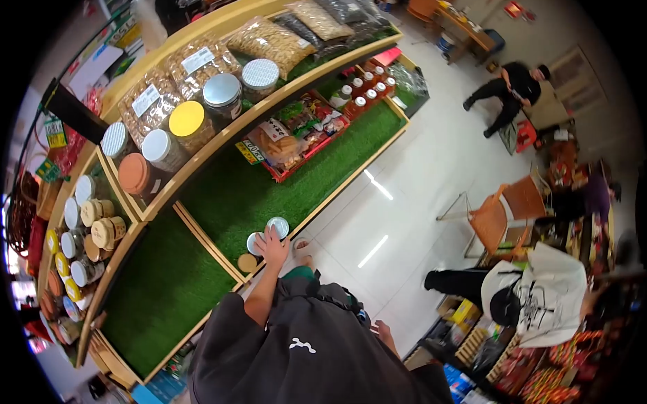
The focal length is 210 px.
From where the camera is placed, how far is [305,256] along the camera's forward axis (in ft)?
4.969

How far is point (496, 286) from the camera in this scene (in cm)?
81.1

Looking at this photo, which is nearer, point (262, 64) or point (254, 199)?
point (262, 64)

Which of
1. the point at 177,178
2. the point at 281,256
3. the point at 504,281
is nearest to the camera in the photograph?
the point at 177,178

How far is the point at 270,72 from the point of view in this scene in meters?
0.467

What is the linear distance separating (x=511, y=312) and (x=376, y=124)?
126.3cm

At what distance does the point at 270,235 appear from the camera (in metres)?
0.731

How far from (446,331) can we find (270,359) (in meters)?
1.916

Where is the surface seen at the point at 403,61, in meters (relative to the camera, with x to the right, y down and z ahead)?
(0.595, -1.077, 1.271)

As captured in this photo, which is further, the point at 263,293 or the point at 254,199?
the point at 254,199

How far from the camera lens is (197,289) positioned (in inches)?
30.05

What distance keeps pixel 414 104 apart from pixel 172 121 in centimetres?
141.5

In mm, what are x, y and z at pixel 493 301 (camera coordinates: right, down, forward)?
(930, 529, 784)

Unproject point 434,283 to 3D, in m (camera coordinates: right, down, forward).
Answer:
(0.968, 0.705, 1.569)

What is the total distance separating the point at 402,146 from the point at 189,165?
1868 mm

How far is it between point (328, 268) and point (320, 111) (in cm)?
111.4

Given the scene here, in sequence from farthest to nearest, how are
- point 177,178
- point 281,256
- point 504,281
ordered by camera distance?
1. point 504,281
2. point 281,256
3. point 177,178

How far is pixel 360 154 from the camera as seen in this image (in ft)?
3.479

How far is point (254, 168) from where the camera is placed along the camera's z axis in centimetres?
88.9

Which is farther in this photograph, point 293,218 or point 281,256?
point 293,218

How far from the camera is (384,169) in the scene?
183.3 cm

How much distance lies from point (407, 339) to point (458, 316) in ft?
1.798

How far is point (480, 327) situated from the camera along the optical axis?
1.195 metres
